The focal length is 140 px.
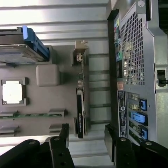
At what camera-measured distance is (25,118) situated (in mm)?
289

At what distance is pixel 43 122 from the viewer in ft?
1.045

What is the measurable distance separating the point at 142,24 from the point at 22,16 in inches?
10.75

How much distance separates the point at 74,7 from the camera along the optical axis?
1.067 ft

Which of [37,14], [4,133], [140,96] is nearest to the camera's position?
[140,96]

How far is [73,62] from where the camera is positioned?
0.939ft

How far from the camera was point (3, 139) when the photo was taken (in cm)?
32.3

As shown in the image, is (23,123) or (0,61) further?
(23,123)

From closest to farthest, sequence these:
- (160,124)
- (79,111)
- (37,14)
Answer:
1. (160,124)
2. (79,111)
3. (37,14)

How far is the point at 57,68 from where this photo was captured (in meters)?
0.182

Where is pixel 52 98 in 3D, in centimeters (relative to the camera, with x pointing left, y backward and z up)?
(7.4, -32.0, -3.4)

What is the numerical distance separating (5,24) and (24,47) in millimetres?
200

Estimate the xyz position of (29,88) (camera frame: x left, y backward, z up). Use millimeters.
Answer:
(127, -316, -11)

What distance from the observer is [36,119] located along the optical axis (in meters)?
0.317

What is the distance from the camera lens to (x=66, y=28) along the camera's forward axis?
1.070ft

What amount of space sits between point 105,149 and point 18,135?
0.688ft

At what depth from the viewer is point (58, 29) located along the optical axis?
0.325m

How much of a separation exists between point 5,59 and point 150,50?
9.51 inches

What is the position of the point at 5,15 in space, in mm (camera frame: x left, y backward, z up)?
(185, -320, 161)

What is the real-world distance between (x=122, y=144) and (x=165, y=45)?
0.130 m

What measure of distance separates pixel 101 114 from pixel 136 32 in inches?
7.89

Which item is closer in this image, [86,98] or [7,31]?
[7,31]

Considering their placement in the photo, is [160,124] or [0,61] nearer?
[160,124]
